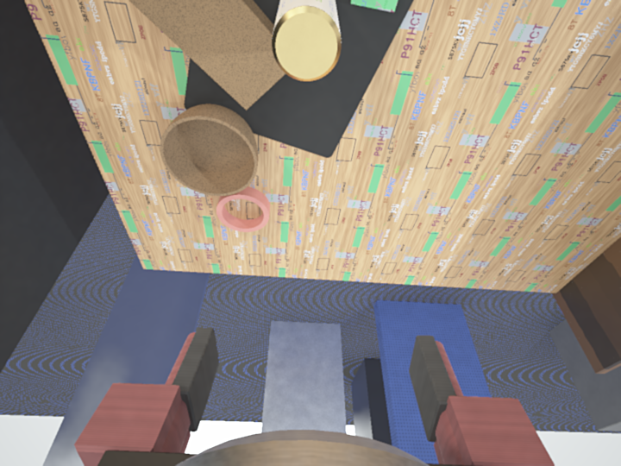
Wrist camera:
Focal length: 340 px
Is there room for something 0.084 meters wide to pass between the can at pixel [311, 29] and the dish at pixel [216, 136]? Yes
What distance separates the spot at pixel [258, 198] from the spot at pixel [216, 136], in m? 0.128
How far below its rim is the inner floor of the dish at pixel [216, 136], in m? 0.046
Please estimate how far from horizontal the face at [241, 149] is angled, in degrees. 0
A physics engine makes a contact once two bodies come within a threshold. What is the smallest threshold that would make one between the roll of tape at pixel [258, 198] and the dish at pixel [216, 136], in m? 0.028
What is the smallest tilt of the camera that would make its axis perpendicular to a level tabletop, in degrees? 48
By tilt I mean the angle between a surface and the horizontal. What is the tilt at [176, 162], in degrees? 82
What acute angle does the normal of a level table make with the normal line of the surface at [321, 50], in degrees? 0
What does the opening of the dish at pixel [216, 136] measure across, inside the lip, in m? 0.130
